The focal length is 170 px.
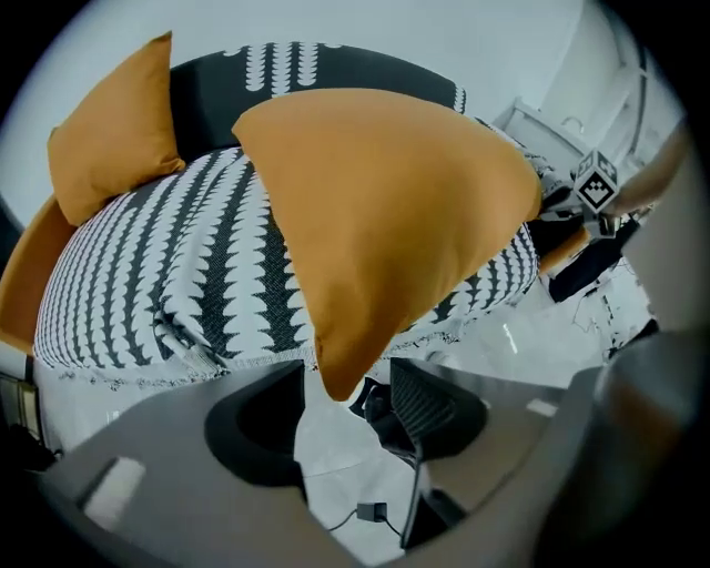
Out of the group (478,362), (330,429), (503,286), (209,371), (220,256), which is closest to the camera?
(209,371)

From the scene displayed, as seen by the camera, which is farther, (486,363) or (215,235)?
(486,363)

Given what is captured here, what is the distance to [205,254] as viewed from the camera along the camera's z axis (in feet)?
0.528

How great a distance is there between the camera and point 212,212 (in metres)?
0.192

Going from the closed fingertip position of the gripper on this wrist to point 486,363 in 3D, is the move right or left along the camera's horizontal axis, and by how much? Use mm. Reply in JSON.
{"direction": "right", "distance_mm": 559}

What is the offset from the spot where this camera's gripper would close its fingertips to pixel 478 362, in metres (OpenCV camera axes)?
(0.513, 0.270, 0.450)

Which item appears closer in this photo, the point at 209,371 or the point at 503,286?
the point at 209,371

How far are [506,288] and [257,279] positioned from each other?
1.267 feet

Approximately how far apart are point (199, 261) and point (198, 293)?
0.043 meters

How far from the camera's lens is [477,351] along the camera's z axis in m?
0.580

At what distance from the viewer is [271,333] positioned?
152 mm

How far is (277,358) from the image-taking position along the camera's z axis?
0.154 metres

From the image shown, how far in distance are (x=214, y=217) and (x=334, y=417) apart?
0.554 metres

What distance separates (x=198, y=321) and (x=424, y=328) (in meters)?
0.259

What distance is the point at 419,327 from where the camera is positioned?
199 millimetres

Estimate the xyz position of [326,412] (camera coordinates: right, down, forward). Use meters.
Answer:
(-0.075, 0.376, 0.419)

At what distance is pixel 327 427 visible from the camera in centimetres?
39.8

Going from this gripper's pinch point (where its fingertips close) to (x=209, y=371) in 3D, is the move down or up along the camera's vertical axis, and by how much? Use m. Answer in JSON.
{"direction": "down", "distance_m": 0.039}

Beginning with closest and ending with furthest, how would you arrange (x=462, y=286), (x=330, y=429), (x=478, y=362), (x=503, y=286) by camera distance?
1. (x=462, y=286)
2. (x=503, y=286)
3. (x=330, y=429)
4. (x=478, y=362)

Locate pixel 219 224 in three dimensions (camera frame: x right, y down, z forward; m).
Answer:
(-0.176, -0.079, 0.182)

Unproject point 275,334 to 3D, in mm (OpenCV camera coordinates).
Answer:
(-75, 50, 153)

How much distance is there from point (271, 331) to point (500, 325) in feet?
3.160

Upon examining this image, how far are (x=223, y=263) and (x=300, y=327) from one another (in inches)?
4.46

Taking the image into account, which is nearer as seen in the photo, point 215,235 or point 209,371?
point 209,371

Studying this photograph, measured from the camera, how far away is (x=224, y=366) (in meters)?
0.139

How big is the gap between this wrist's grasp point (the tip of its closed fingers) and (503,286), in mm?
292

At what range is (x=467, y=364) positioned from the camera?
1.804ft
